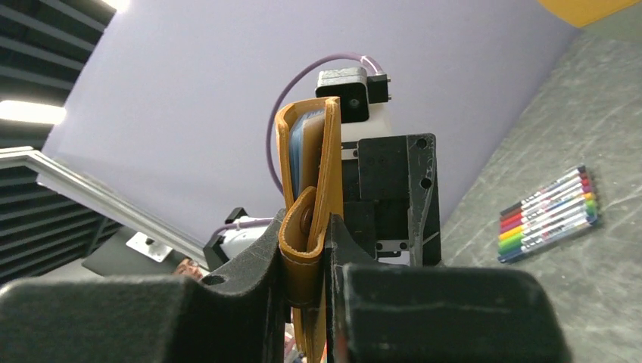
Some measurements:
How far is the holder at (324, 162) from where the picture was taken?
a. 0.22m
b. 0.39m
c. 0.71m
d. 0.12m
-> d
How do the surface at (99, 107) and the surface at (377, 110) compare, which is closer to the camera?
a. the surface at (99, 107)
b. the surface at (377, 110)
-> b
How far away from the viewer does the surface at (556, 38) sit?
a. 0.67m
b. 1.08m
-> a
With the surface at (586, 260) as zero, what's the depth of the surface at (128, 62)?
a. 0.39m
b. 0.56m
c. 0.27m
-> a
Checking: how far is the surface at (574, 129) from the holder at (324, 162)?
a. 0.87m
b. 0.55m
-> b
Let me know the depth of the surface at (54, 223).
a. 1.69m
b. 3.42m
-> b
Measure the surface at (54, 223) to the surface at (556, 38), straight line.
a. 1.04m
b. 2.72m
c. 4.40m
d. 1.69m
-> c
